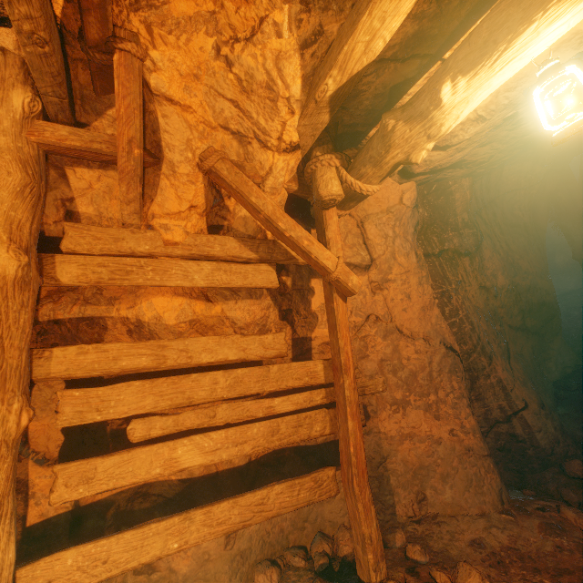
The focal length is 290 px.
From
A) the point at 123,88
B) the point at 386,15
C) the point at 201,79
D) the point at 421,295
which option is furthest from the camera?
the point at 421,295

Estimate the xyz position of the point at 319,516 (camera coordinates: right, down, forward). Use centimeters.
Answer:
(32, 258, 334)

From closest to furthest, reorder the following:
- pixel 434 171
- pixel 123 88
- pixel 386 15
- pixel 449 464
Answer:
1. pixel 386 15
2. pixel 123 88
3. pixel 449 464
4. pixel 434 171

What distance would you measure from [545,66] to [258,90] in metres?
1.92

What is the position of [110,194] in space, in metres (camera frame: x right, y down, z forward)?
(-1.60, -0.86, 2.59)

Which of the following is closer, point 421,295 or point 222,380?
point 222,380

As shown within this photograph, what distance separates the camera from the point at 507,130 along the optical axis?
3527 mm

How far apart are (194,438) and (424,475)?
9.47 feet

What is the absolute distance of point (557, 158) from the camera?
561cm

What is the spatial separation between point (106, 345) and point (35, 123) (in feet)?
5.68

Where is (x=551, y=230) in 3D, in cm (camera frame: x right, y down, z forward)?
(880, -205, 986)

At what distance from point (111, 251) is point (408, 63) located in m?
2.99

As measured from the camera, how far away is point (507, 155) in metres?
4.04

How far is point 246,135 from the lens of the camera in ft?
9.16

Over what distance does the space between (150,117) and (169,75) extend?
1.22ft

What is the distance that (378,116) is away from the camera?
3.11m

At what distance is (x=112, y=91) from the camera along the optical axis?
7.32 ft

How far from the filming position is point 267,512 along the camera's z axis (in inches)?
97.5

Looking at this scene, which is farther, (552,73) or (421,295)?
(421,295)

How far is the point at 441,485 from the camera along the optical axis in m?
3.49

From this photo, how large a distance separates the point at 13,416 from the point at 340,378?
242 centimetres

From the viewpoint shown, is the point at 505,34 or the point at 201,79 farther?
the point at 201,79

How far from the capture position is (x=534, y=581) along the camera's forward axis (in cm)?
260
